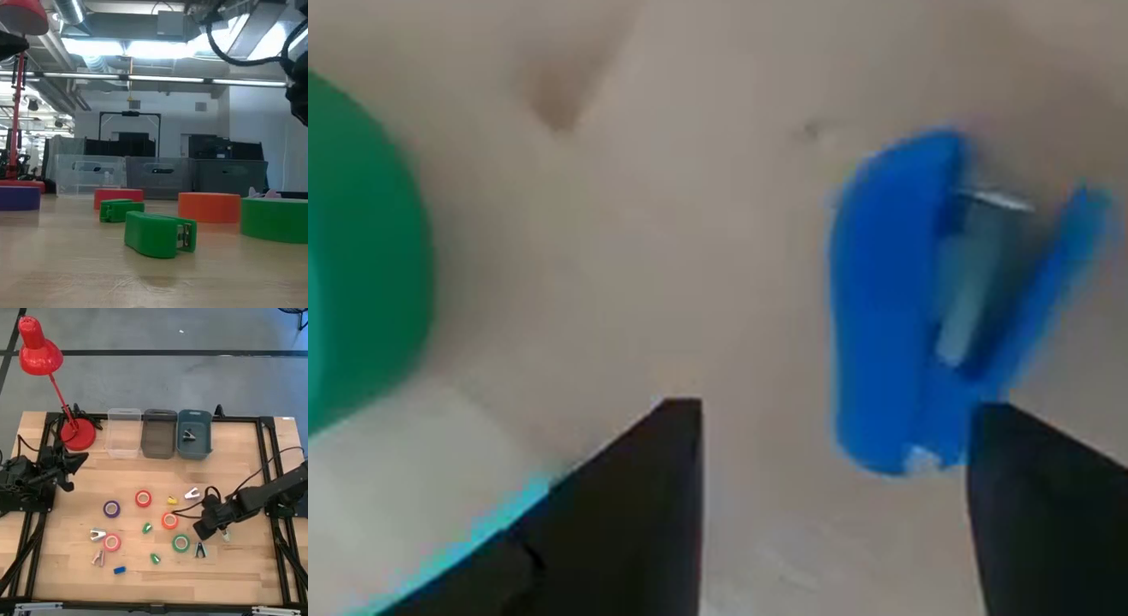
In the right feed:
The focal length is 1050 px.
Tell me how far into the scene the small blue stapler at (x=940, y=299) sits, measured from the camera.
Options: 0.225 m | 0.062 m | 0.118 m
0.118 m
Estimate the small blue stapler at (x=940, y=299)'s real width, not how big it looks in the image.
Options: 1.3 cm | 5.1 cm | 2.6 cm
2.6 cm
